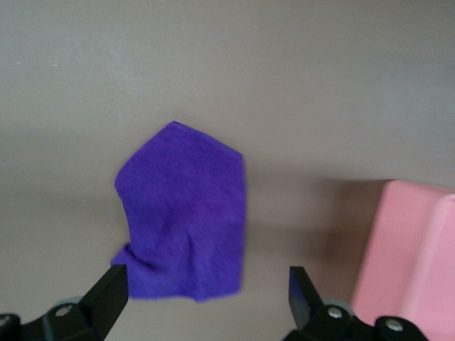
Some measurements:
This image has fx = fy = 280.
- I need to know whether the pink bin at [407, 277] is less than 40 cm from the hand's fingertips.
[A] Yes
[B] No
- [A]
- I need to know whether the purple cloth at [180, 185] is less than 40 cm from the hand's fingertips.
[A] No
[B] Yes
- [B]
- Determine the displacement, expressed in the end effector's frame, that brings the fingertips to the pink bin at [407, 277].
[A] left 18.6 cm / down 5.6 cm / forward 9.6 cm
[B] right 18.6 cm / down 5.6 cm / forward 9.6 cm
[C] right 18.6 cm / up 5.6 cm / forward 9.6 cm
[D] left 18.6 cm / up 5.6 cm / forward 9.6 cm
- [B]
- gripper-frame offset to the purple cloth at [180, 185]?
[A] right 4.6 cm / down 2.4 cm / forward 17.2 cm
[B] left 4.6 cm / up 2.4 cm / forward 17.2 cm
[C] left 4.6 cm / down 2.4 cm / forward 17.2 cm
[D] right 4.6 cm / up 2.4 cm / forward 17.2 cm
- [B]
